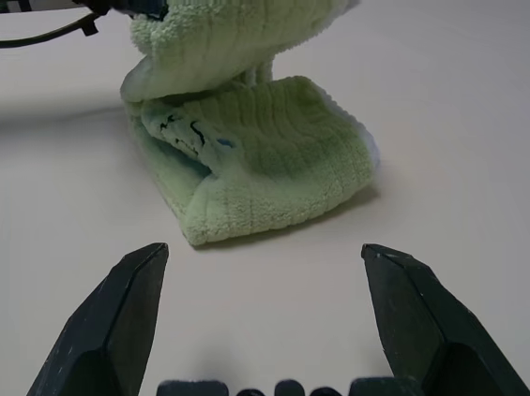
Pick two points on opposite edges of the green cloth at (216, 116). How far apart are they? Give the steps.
True size ≈ 14.4 cm
Edge pixels: (134, 130), (330, 99)
Apparent size = √((330 - 134)² + (130 - 99)²) = 198 px
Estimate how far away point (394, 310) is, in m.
0.099
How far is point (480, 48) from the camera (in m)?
0.529
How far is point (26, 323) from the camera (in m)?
0.170
